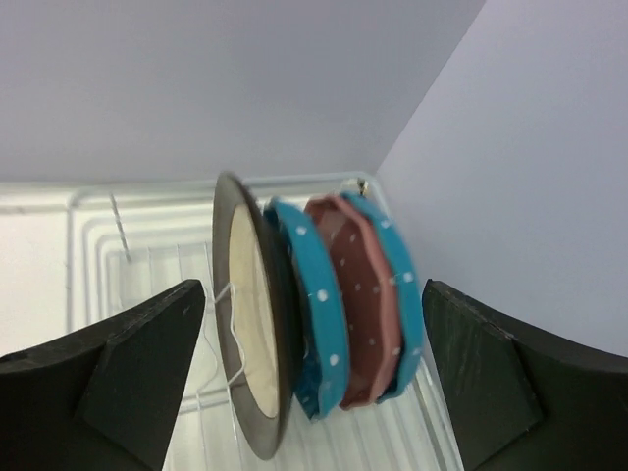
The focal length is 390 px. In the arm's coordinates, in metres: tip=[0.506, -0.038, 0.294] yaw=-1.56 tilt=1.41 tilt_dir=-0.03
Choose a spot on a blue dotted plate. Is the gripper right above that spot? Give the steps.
Blue dotted plate: pixel (314, 314)
Where the gripper would land: (270, 348)
Error right in the picture ≈ 0.029 m
Error up in the picture ≈ 0.027 m
Picture right, in the arm's axes = (cos(yaw), sin(yaw)) = (cos(-1.56), sin(-1.56)) = (0.011, -1.000)
Picture up, in the arm's axes = (-sin(yaw), cos(yaw)) = (1.000, 0.011)
Move = error right * picture right + error up * picture up = 0.029 * (0.011, -1.000) + 0.027 * (1.000, 0.011) = (0.027, -0.029) m
Target = tip + move = (0.506, -0.038) + (0.027, -0.029) = (0.533, -0.067) m
Distance to move = sqrt(0.027^2 + (-0.029)^2) = 0.040 m
Lined up (within 0.02 m)? 0.040 >= 0.02, so no
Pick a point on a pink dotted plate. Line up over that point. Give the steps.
Pink dotted plate: pixel (357, 303)
Where the gripper would land: (270, 348)
Error right in the picture ≈ 0.069 m
Error up in the picture ≈ 0.046 m
Picture right, in the arm's axes = (cos(yaw), sin(yaw)) = (cos(-1.56), sin(-1.56)) = (0.011, -1.000)
Picture up, in the arm's axes = (-sin(yaw), cos(yaw)) = (1.000, 0.011)
Move = error right * picture right + error up * picture up = 0.069 * (0.011, -1.000) + 0.046 * (1.000, 0.011) = (0.047, -0.068) m
Target = tip + move = (0.506, -0.038) + (0.047, -0.068) = (0.553, -0.106) m
Distance to move = sqrt(0.047^2 + (-0.068)^2) = 0.083 m
Lined up before moving (within 0.02 m)? 0.083 >= 0.02, so no
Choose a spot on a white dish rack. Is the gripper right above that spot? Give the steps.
White dish rack: pixel (98, 235)
Where the gripper would land: (270, 348)
Error right in the picture ≈ -0.173 m
Error up in the picture ≈ 0.166 m
Picture right, in the arm's axes = (cos(yaw), sin(yaw)) = (cos(-1.56), sin(-1.56)) = (0.011, -1.000)
Picture up, in the arm's axes = (-sin(yaw), cos(yaw)) = (1.000, 0.011)
Move = error right * picture right + error up * picture up = -0.173 * (0.011, -1.000) + 0.166 * (1.000, 0.011) = (0.164, 0.175) m
Target = tip + move = (0.506, -0.038) + (0.164, 0.175) = (0.670, 0.137) m
Distance to move = sqrt(0.164^2 + 0.175^2) = 0.240 m
Lined up (within 0.02 m)? 0.240 >= 0.02, so no
